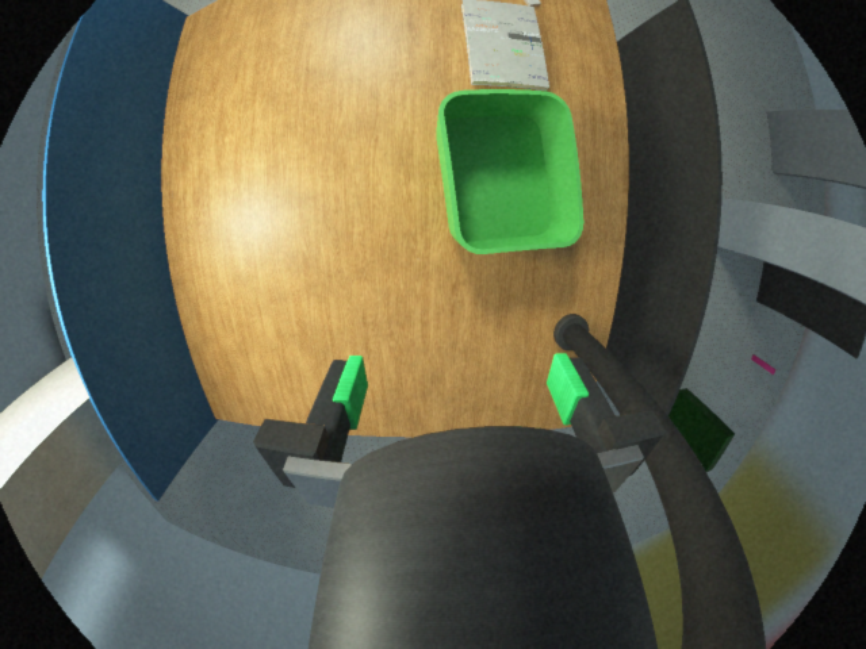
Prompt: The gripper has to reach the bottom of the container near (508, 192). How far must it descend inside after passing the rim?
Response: about 13 centimeters

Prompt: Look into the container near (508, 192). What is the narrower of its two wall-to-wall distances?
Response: about 21 centimeters

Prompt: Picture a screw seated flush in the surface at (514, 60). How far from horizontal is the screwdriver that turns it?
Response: about 90°

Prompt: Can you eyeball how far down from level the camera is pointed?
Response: about 68°

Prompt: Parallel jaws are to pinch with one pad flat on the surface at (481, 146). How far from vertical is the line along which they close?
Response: about 0°

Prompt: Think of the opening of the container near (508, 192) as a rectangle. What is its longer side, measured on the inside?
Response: about 26 centimeters

